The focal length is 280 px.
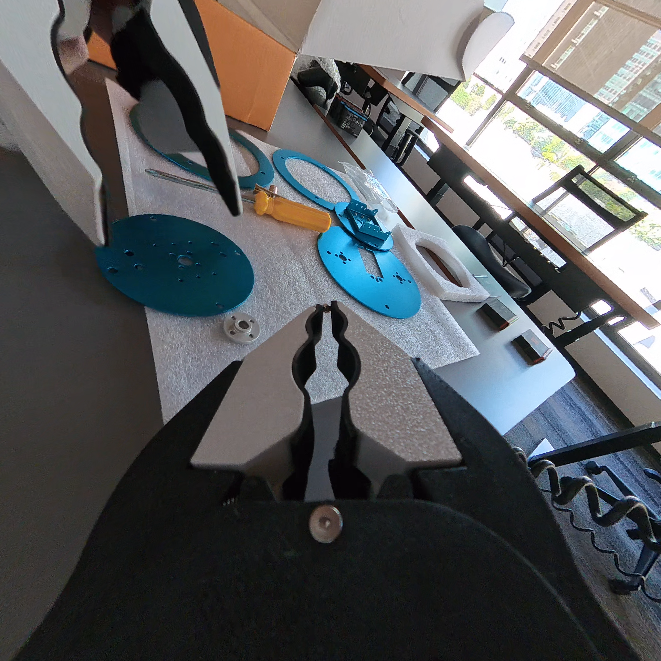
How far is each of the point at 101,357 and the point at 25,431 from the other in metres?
0.03

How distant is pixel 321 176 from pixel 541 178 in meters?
3.52

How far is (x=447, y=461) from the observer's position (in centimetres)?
6.4

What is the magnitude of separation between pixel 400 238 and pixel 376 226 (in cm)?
6.3

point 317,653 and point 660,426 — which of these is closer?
point 317,653

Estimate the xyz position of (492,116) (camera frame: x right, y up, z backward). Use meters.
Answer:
(1.776, 2.341, -3.034)

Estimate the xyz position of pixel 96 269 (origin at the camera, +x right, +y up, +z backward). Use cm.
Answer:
(-11.5, 3.0, -13.6)

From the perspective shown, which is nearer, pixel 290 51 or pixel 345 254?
pixel 345 254

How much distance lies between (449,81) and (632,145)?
5.574 ft

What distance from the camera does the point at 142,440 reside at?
0.348ft

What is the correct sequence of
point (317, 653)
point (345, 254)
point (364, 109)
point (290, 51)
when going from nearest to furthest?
point (317, 653), point (345, 254), point (290, 51), point (364, 109)

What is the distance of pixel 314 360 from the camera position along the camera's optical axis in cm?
11.0

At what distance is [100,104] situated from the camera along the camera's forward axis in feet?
0.71

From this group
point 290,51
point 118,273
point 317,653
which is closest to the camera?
point 317,653

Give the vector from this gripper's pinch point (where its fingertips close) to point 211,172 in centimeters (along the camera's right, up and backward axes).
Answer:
(-7.0, 8.2, -1.4)

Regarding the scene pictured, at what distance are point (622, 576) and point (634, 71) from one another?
3552 millimetres

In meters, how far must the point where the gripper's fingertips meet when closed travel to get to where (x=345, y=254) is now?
0.12

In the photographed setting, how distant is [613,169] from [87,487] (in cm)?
371.2

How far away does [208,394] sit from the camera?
0.269 ft

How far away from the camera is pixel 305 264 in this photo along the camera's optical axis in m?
0.22

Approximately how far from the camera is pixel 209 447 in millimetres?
67

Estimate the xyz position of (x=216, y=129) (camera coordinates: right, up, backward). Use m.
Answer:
(-0.064, 0.113, -0.156)

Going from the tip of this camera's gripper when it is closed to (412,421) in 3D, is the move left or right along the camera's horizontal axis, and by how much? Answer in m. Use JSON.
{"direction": "right", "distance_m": 0.023}

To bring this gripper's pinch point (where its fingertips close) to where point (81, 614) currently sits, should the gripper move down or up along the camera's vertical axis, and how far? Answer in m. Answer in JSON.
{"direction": "down", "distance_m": 0.057}

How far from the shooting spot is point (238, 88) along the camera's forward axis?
12.18 inches

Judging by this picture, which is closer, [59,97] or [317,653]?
[317,653]

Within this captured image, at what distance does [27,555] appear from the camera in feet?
0.26
